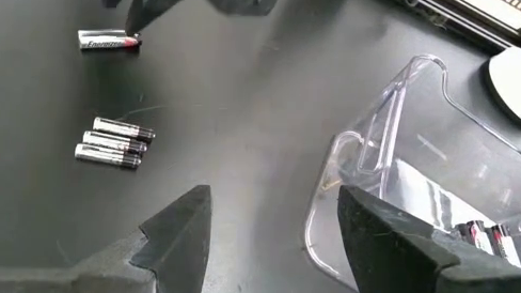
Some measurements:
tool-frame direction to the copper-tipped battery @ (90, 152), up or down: down
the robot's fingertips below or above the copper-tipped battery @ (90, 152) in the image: below
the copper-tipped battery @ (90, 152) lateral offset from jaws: 11.8 cm to the left
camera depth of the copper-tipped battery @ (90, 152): 24.5 cm
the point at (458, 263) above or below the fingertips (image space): below
